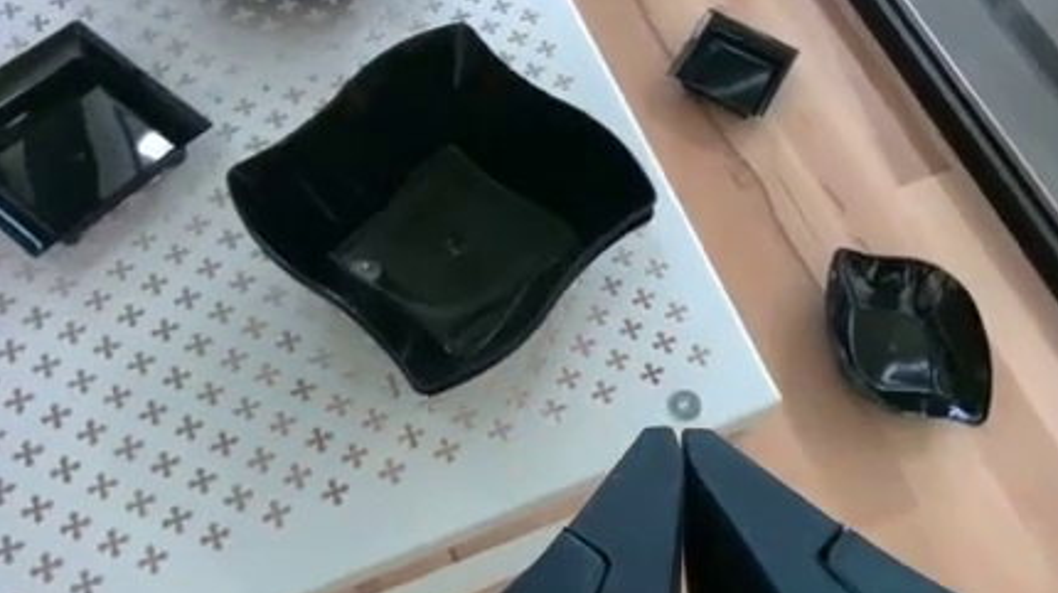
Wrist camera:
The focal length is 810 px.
The square black dish at 52,139 and the rounded black glossy plate at 911,348 sit about 37 centimetres from each other.
The rounded black glossy plate at 911,348 has a width of 8 centimetres.
